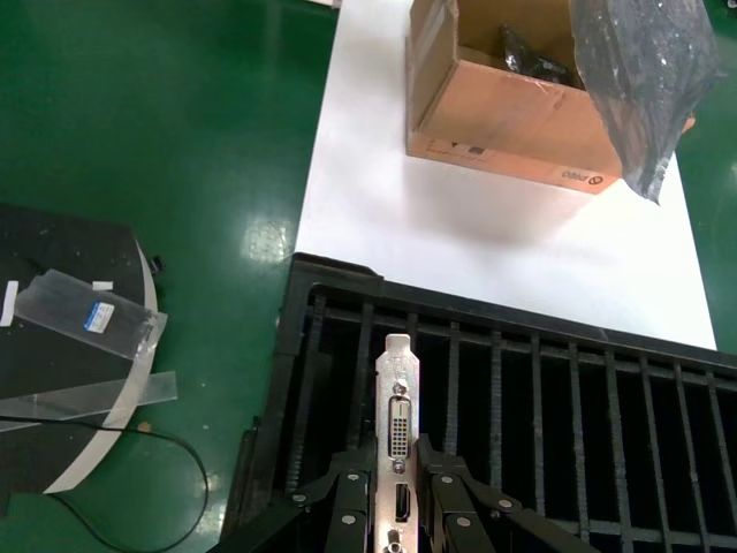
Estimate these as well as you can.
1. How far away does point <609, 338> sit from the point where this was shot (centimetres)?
41.5 centimetres
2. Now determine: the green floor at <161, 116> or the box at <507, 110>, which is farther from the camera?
The green floor
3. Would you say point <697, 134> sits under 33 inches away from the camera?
No
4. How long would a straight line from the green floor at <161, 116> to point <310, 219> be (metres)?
1.050 metres
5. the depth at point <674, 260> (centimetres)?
67.0 centimetres
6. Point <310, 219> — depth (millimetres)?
542 millimetres
